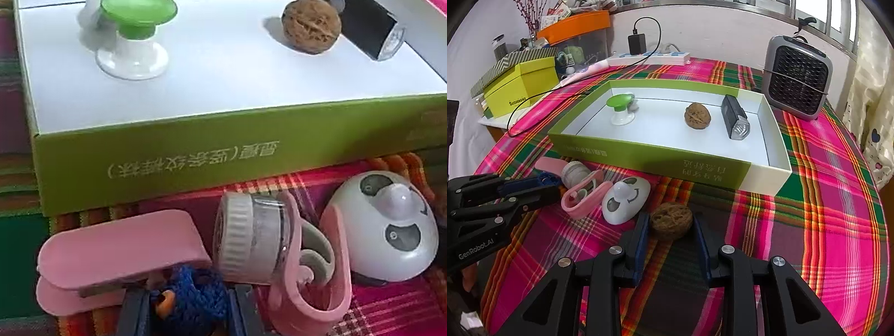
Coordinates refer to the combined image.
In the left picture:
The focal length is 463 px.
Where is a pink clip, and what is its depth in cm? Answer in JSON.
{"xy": [120, 261], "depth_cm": 11.7}
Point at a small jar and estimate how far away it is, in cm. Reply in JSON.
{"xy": [251, 235], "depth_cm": 12.7}
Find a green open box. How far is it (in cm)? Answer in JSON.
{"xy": [263, 141], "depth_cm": 15.1}
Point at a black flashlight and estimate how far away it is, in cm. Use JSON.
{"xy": [360, 24], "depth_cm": 24.5}
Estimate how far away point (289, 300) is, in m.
0.12
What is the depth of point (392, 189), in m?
0.15
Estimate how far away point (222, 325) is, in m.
0.11
